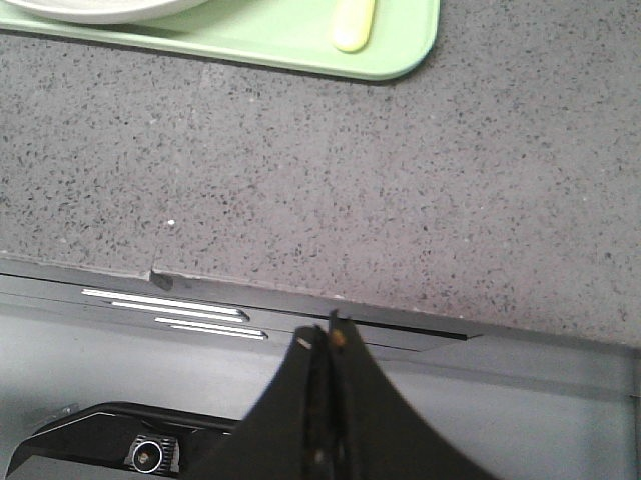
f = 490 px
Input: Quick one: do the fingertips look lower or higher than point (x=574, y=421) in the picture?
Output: higher
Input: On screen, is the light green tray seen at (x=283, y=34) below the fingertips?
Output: no
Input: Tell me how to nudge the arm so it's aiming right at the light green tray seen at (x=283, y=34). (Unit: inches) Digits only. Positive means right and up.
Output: [-1.0, 3.0]
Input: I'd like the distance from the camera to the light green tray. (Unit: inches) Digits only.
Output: 11.5
